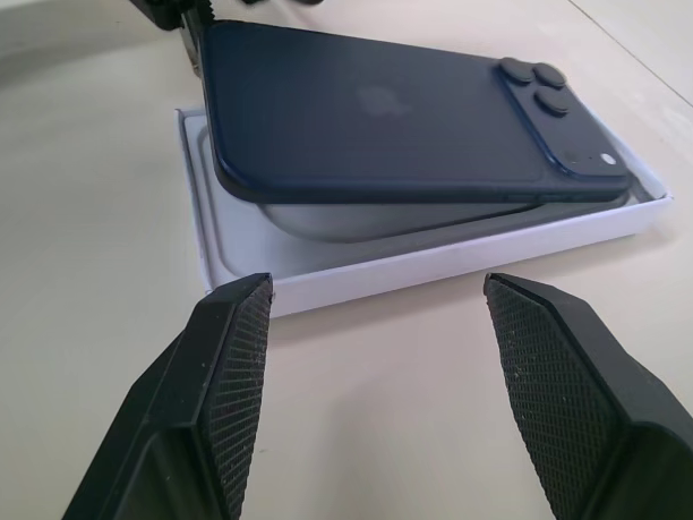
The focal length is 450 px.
Q: Is the gap between the camera and point (537, 100) smaller than 0.4 m? (Y/N)
A: Y.
Q: Could you tell me how far apart point (552, 365) and point (203, 327) really are?
A: Approx. 0.056 m.
Q: From the camera, how far is point (566, 446)?
A: Approx. 0.068 m.
Q: Tell me the distance from the camera to point (273, 186).
A: Approx. 0.123 m.
Q: Is point (203, 327) nearer the camera than point (369, 260) is? (Y/N)
A: Y.
Q: Estimate how far from the lens point (552, 365) is.
A: Approx. 0.072 m.
Q: How far does point (608, 363) lie from the point of view of this shot?
A: Approx. 0.064 m.
